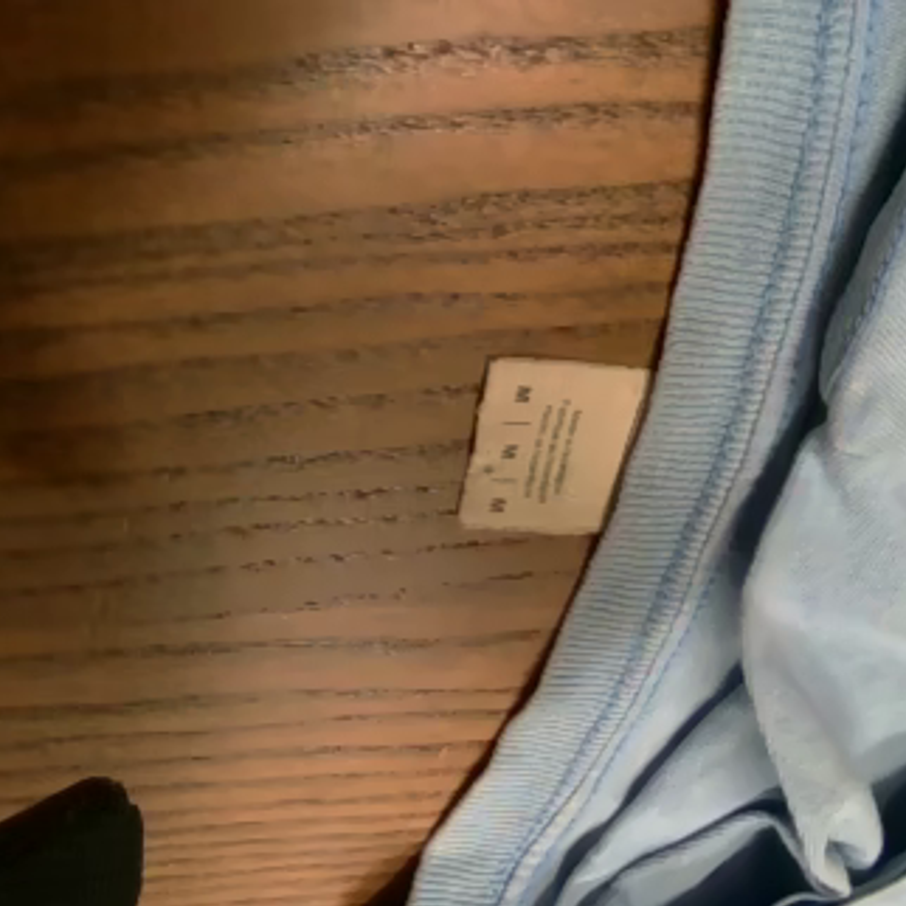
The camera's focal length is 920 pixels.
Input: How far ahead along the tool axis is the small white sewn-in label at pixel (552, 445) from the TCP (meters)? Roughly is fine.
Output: 0.05 m.
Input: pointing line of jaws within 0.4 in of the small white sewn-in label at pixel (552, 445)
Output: Nope.
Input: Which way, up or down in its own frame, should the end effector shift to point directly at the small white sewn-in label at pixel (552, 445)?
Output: Up.
